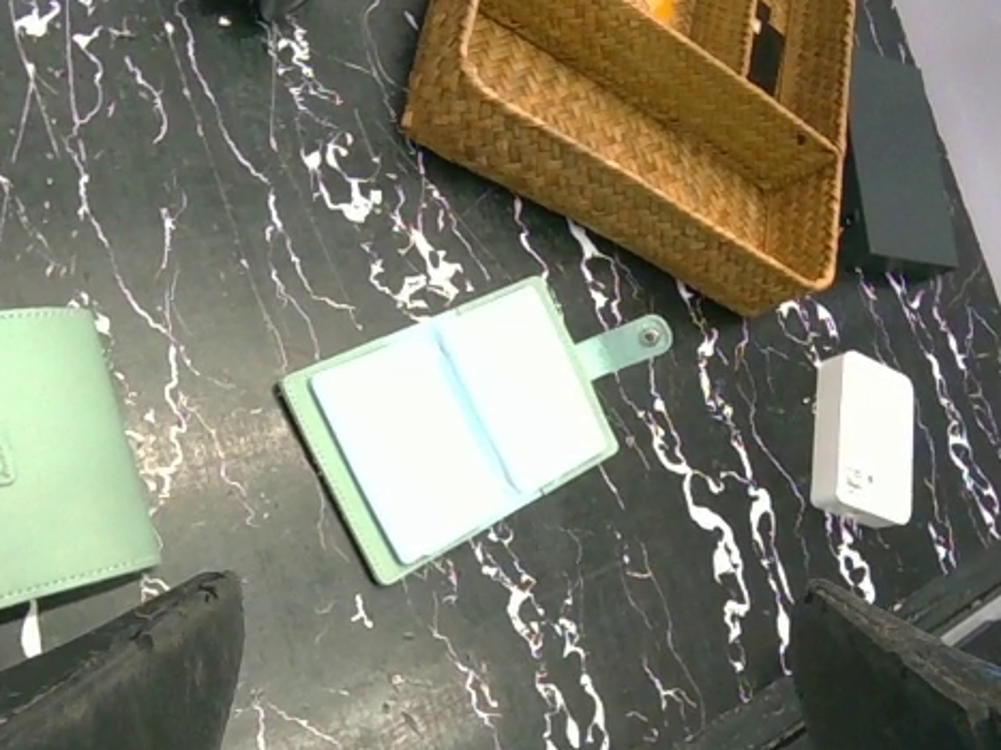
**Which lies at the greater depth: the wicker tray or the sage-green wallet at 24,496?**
The wicker tray

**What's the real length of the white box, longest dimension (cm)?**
11.0 centimetres

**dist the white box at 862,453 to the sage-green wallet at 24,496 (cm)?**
47.0 centimetres

